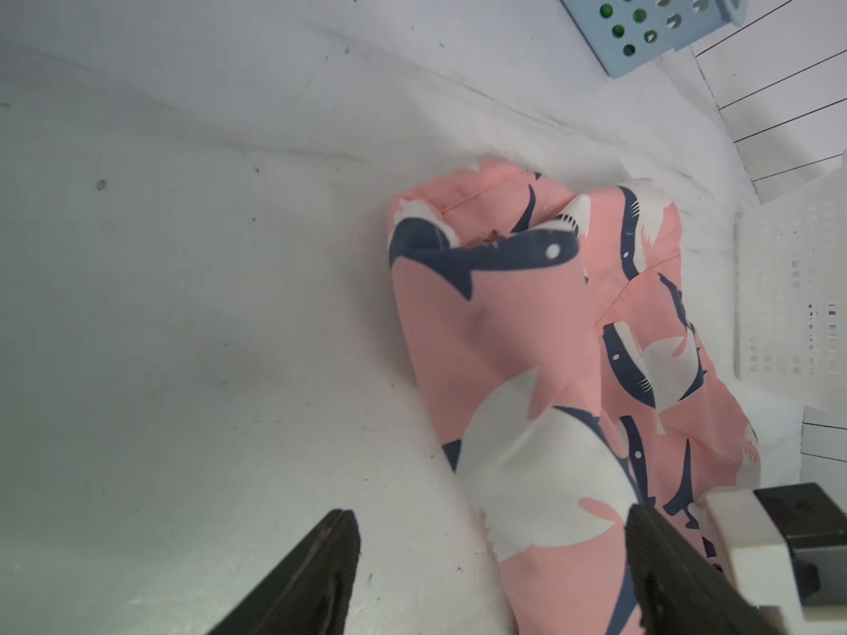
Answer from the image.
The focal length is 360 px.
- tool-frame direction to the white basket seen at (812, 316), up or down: Down.
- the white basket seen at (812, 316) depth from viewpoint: 35.9 cm.
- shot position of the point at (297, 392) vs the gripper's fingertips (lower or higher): Higher.
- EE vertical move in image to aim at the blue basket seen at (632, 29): Up.
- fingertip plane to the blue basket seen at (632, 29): 23.4 cm.
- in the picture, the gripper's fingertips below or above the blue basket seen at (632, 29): Below.
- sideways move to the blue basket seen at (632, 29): Right by 10.9 cm.
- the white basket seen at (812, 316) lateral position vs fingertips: Right by 34.6 cm.
